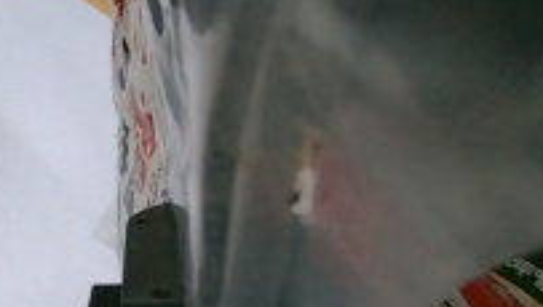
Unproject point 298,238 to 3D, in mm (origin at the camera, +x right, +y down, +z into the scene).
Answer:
(3, 10, 69)

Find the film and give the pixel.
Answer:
(343,158)

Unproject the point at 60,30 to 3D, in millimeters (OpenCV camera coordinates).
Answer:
(-228, -134, 613)

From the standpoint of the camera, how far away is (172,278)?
0.266 ft

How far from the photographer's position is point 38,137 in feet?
1.585

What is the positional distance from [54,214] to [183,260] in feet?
1.230

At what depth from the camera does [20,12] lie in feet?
2.053

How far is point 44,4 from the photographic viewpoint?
649 millimetres

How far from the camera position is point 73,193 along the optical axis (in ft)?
1.453

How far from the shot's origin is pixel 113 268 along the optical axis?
0.399m

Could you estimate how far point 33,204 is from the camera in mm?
425

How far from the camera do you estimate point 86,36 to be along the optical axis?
61.7 centimetres
